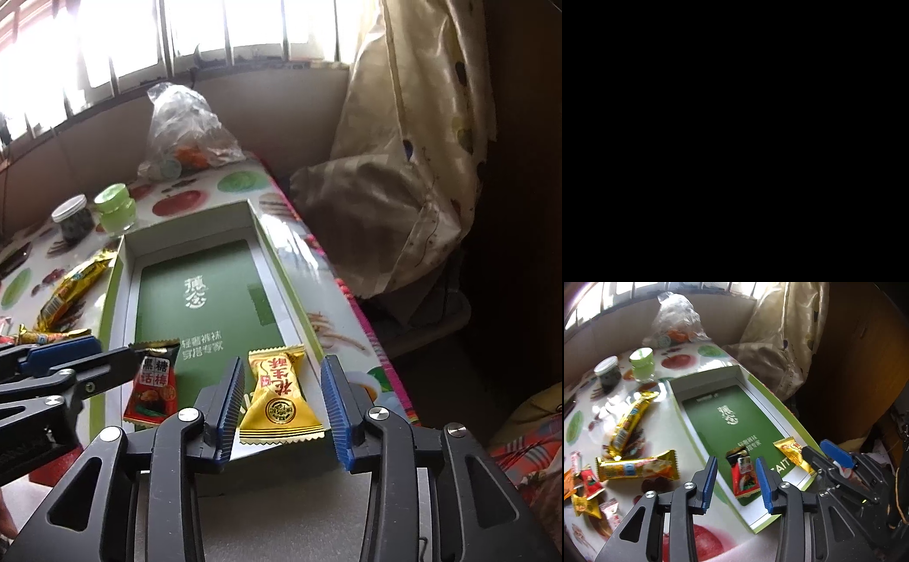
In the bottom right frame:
**Question:** Is the gold snack wrappers at (628, 422) at less than 10 inches from the camera? True or false?
**Answer:** true

**Question:** Which is the far one, point (648, 355) or point (732, 458)?
**Answer:** point (648, 355)

**Question:** Distance of point (661, 458) from the lens? A rough figure will do.
**Answer:** 5 inches

